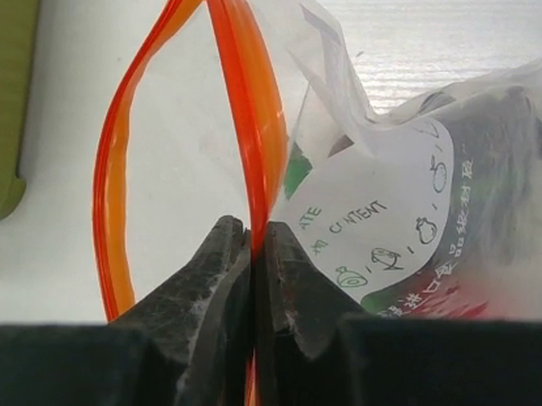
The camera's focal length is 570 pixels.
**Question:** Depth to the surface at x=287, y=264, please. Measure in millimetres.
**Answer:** About 111 mm.

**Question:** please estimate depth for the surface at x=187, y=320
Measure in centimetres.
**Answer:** That's 8.3 cm.

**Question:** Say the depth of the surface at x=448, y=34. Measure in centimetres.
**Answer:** Close to 33.8 cm.

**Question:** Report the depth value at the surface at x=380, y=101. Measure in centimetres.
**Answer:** Somewhere near 35.8 cm.

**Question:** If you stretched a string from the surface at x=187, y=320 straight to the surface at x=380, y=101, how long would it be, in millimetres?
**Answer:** Close to 299 mm.

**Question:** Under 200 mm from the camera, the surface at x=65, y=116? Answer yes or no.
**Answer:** No

